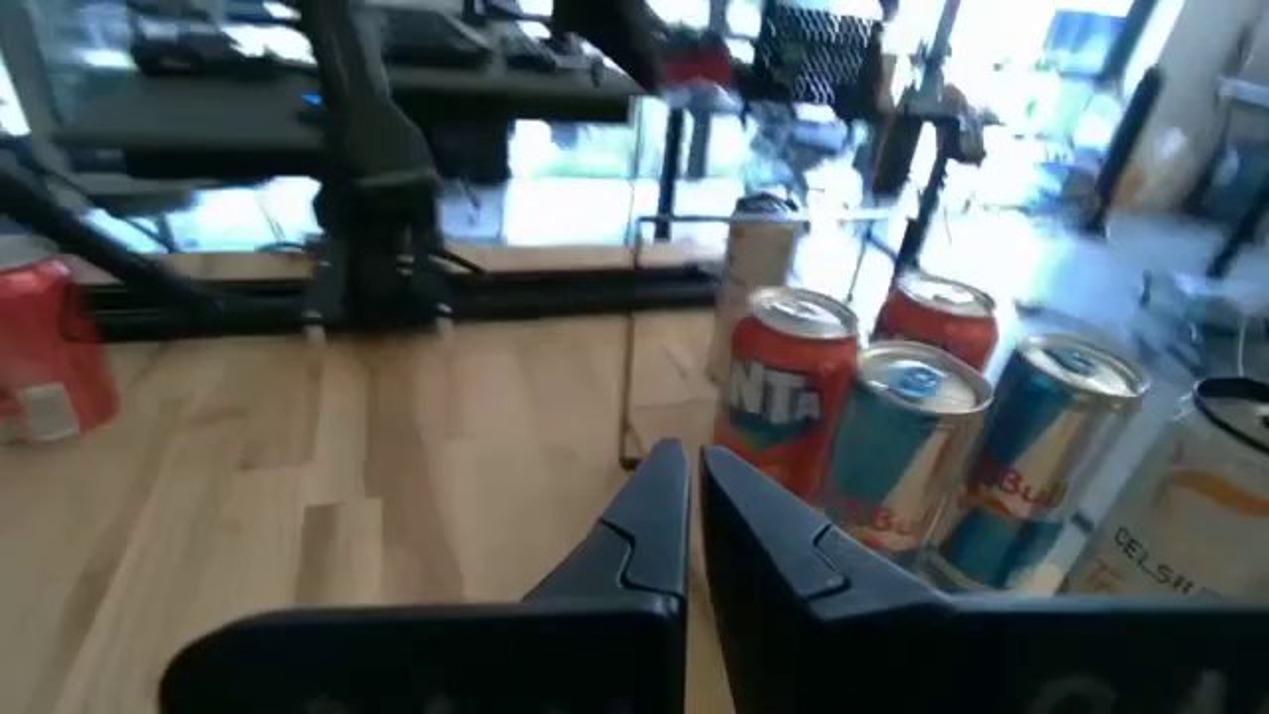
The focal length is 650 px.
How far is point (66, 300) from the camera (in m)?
0.388
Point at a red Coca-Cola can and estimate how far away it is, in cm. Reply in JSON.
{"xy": [60, 399], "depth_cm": 39.9}
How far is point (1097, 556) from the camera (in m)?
0.249
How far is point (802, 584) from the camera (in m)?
0.061
